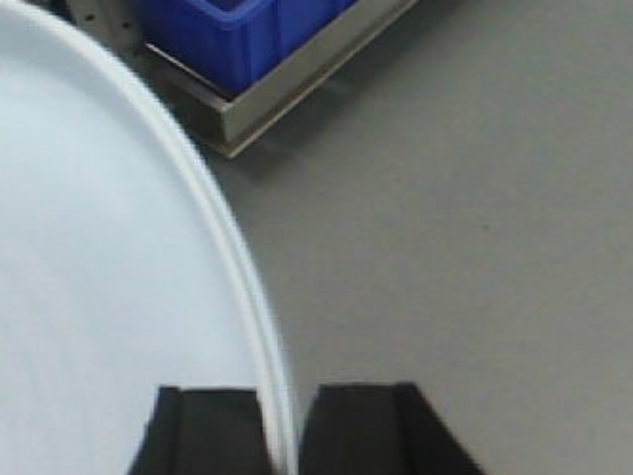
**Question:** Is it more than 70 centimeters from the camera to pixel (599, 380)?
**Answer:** Yes

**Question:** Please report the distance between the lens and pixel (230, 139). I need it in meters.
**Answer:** 1.488

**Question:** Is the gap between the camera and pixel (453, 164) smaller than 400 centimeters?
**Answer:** Yes

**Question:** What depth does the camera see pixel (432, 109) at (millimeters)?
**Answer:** 1613

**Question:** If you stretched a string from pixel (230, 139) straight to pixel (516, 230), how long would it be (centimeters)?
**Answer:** 46.2

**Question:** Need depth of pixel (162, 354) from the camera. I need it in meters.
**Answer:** 0.171

